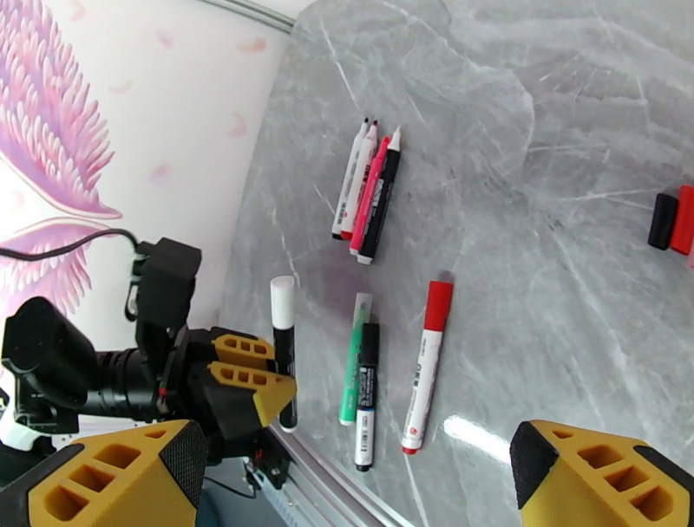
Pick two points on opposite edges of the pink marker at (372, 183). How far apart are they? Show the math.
Physical size: about 12.5 cm
Opposite edges: (352, 254), (386, 136)
Apparent size = sqrt((386 - 352)^2 + (254 - 136)^2) = 123 px
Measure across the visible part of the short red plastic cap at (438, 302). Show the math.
Physical size: about 3.7 cm
Opposite edges: (434, 330), (442, 282)
Apparent size = sqrt((442 - 434)^2 + (330 - 282)^2) = 49 px
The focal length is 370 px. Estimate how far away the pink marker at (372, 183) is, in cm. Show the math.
Depth = focal length * physical size / apparent size = 370 * 12.5 / 123 = 37.6 cm
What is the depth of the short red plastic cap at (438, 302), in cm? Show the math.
Depth = focal length * physical size / apparent size = 370 * 3.7 / 49 = 27.9 cm
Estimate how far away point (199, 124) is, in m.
0.645
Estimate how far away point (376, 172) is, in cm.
35.0
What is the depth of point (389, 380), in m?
0.320
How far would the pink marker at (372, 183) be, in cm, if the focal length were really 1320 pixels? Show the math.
Depth = focal length * physical size / apparent size = 1320 * 12.5 / 123 = 134.1 cm
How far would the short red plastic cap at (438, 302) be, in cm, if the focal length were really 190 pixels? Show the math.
Depth = focal length * physical size / apparent size = 190 * 3.7 / 49 = 14.3 cm
